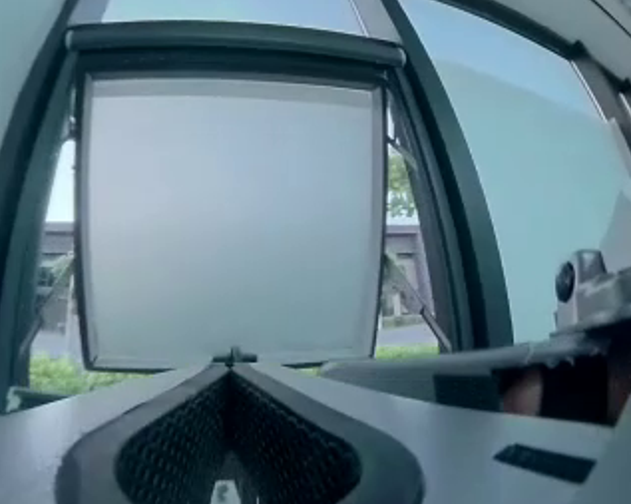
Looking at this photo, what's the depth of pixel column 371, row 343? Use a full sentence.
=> Along the camera's viewing axis, pixel column 371, row 343 is 88.1 centimeters out.
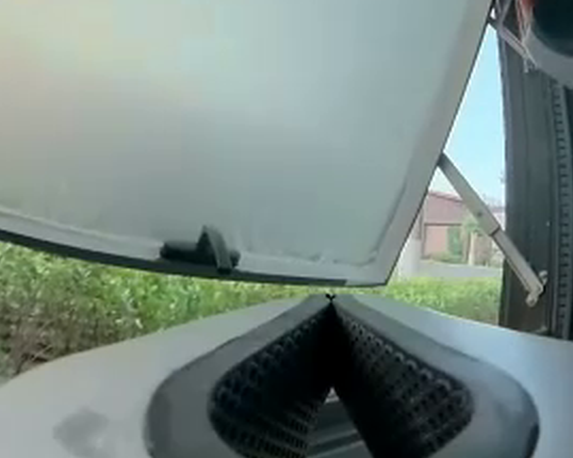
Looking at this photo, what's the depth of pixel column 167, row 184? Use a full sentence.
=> Along the camera's viewing axis, pixel column 167, row 184 is 45.1 centimeters out.
